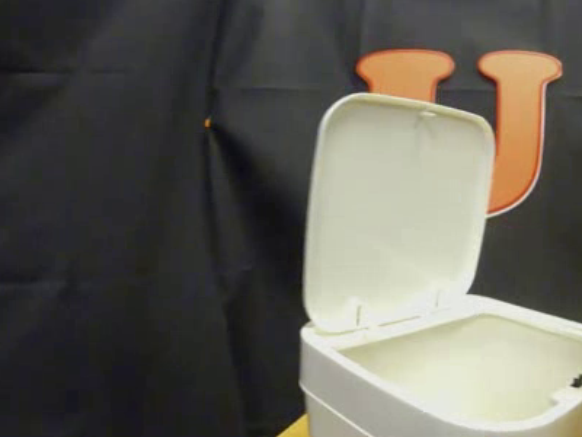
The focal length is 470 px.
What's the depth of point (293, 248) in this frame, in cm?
About 75.1 centimeters from the camera.
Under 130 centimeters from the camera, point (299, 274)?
Yes.
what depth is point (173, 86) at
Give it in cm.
It's 74.1 centimeters away.
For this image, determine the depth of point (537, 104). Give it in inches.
Estimated at 22.4 inches.
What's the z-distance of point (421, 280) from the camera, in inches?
Close to 14.3 inches.
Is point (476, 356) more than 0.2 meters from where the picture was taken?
Yes.
